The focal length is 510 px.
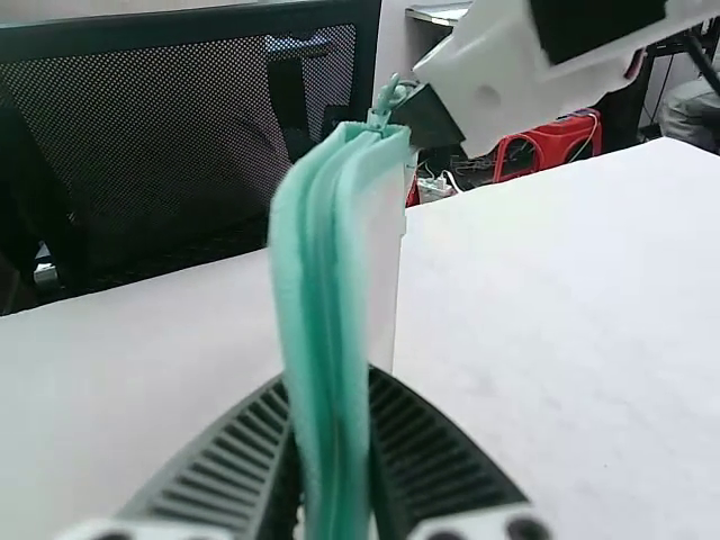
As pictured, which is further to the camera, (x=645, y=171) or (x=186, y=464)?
(x=645, y=171)

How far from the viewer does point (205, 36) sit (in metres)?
0.58

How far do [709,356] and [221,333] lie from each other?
341 millimetres

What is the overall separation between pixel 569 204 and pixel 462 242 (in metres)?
0.13

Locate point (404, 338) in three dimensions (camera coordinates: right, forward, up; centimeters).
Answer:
(3.4, 38.5, -4.8)

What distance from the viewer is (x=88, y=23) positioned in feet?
1.67

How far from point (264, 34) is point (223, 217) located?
25.8cm

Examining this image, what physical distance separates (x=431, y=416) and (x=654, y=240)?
422 mm

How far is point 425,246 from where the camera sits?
484 mm

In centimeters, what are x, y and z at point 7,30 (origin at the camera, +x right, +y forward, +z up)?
(-35.3, 50.4, 24.4)

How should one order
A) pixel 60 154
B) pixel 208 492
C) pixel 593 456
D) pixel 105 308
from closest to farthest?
pixel 208 492
pixel 593 456
pixel 105 308
pixel 60 154

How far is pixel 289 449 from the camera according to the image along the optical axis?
3.91 inches

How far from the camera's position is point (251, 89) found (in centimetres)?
63.9

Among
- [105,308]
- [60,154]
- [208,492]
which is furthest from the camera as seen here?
[60,154]

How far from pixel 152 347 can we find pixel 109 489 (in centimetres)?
11.9

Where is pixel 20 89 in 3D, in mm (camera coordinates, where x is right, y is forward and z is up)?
(-365, 547, 199)

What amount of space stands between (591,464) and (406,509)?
23.8cm

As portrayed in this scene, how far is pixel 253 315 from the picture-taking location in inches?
16.02

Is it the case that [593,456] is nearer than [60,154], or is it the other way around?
[593,456]

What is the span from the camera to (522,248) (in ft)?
1.51

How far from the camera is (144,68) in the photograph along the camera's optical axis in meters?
0.57

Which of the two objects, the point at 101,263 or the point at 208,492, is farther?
the point at 101,263

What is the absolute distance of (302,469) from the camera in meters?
0.10
